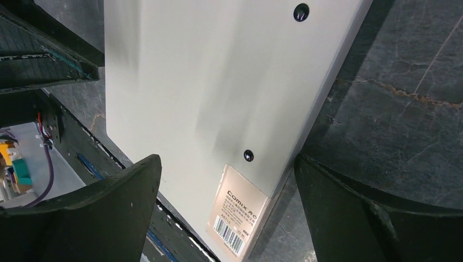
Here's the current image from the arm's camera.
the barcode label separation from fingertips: 8.6 centimeters
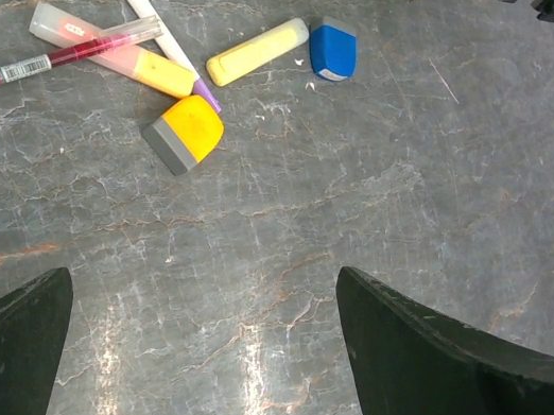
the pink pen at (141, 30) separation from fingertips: 22.7 centimeters
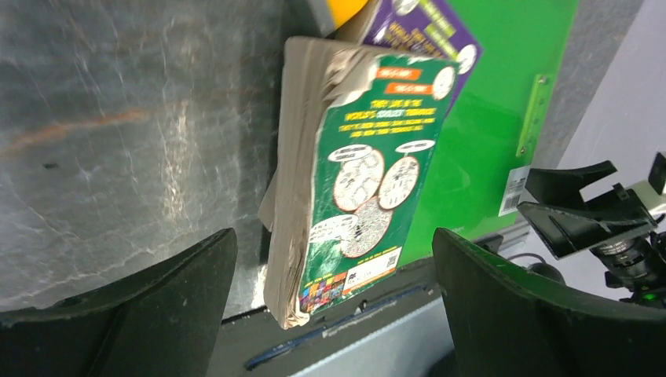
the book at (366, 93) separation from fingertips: 8.5 centimeters
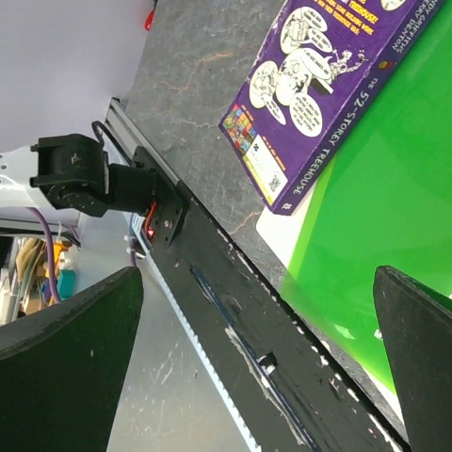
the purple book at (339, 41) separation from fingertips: 21.9 centimeters
